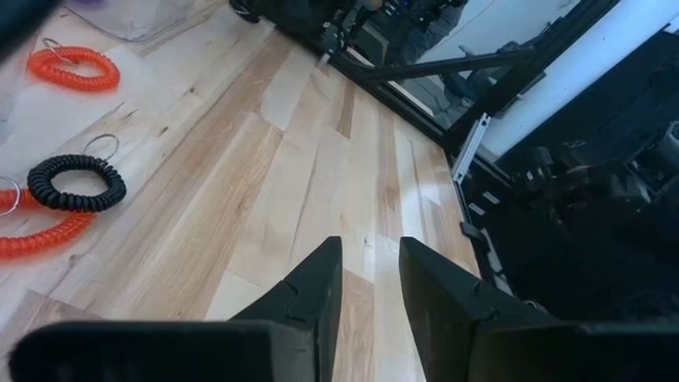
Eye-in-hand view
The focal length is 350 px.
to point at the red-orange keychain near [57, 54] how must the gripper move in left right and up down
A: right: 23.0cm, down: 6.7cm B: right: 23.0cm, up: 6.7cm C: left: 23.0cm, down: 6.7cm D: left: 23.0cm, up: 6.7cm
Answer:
D
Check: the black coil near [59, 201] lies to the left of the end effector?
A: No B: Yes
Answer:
B
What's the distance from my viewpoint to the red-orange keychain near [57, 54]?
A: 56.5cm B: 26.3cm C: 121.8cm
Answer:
B
